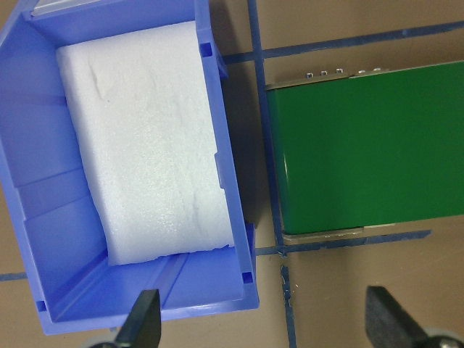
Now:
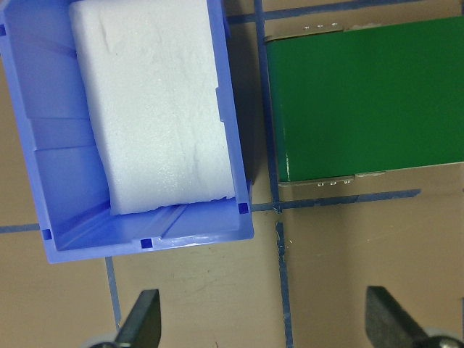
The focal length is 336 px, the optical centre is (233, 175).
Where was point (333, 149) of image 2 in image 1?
[340, 201]
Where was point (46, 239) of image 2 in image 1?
[40, 311]
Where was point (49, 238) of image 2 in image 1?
[44, 309]
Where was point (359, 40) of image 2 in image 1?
[366, 87]
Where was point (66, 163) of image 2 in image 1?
[59, 224]
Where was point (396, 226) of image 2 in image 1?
[406, 268]
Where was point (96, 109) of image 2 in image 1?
[89, 158]
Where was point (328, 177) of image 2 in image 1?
[334, 230]
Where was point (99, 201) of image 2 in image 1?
[96, 253]
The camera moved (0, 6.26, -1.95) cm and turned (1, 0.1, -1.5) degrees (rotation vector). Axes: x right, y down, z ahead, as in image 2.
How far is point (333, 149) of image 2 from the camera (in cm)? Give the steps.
In image 1: (340, 201)
Lens distortion: small
Corrected for the turn = (340, 201) rotated by (-1, -0.1, 1.5) degrees = (339, 210)
Parallax in y = 210 - 149 = 61 px
Pixels from centre = 210 - 175 = 35 px
Depth = (focal length * move down - pixels from centre * move ahead) / parallax = (336 * 6.26 - 35 * (-1.95)) / 61 = (2103.36 - (-68.25)) / 61 = 2171.61 / 61 = 35.6 cm
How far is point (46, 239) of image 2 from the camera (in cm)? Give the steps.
In image 1: (40, 311)
Lens distortion: small
Corrected for the turn = (40, 311) rotated by (-1, -0.1, 1.5) degrees = (34, 313)
Parallax in y = 313 - 239 = 74 px
Pixels from centre = 313 - 175 = 138 px
Depth = (focal length * move down - pixels from centre * move ahead) / parallax = (336 * 6.26 - 138 * (-1.95)) / 74 = (2103.36 - (-269.1)) / 74 = 2372.46 / 74 = 32.1 cm
